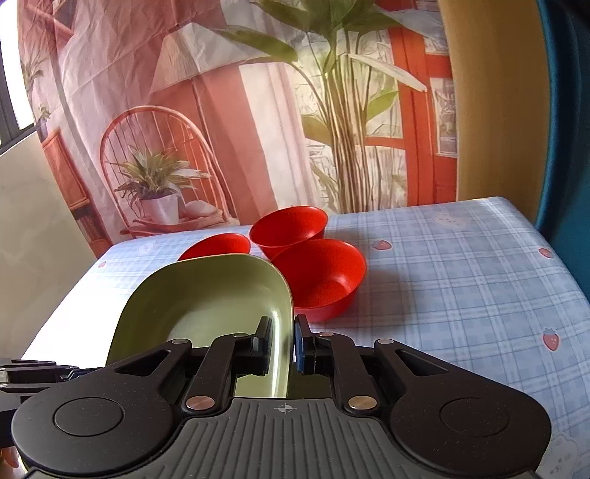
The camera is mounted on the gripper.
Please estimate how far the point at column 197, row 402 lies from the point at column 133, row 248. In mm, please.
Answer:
About 662 millimeters.
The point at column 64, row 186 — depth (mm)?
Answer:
About 774 millimeters.
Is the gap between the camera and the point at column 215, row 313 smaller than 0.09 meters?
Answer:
No.
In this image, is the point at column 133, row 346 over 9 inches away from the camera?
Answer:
No.
